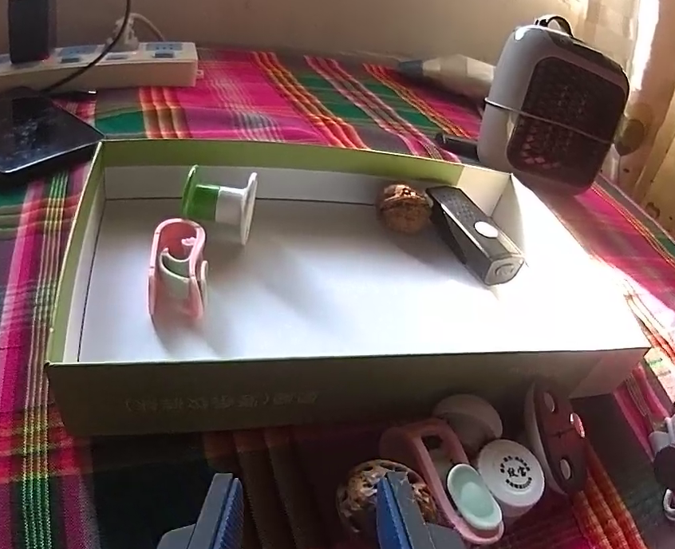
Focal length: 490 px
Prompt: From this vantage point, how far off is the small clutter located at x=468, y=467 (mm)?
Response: about 139 millimetres

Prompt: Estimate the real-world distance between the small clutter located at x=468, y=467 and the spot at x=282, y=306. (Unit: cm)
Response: about 10.2 centimetres

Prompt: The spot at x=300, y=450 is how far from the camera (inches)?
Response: about 6.1 inches

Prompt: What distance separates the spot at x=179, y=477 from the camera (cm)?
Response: about 13.7 centimetres

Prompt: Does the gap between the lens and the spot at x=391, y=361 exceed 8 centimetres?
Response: yep

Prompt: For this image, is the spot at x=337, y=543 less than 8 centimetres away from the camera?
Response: nope

